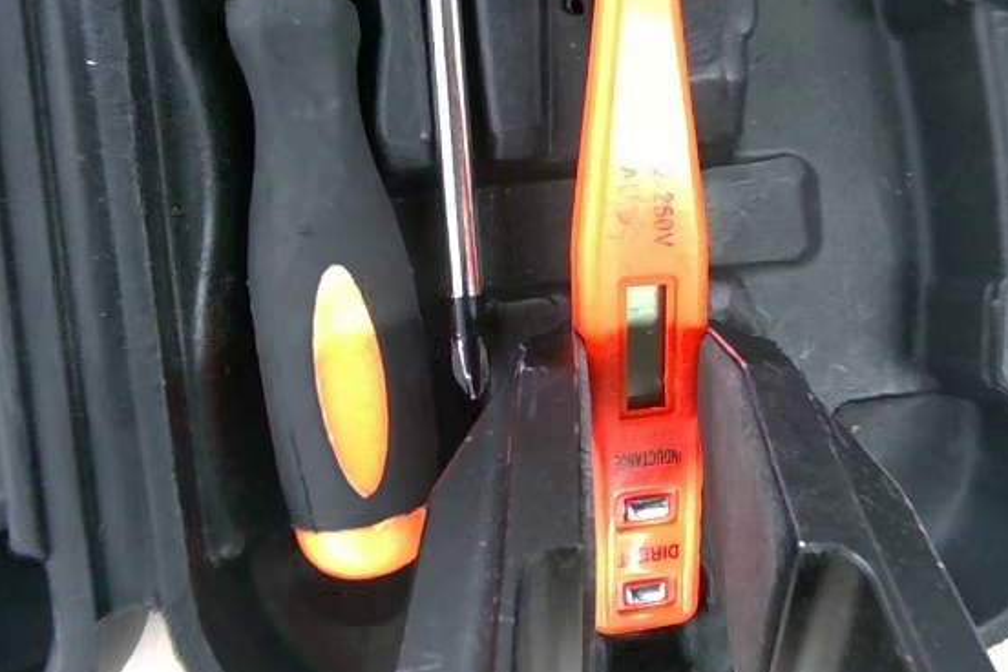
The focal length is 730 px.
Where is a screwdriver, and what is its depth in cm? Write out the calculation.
Location: (333, 344)
Edge pixels: (248, 233), (392, 211)
Apparent span = sqrt((392 - 248)^2 + (233 - 211)^2) = 146 px
Real span: about 1.9 cm
Depth = focal length * real span / apparent span = 730 * 1.9 / 146 = 9.5 cm
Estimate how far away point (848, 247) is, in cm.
12.3
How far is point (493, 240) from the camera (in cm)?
11.1
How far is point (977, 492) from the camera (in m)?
0.12
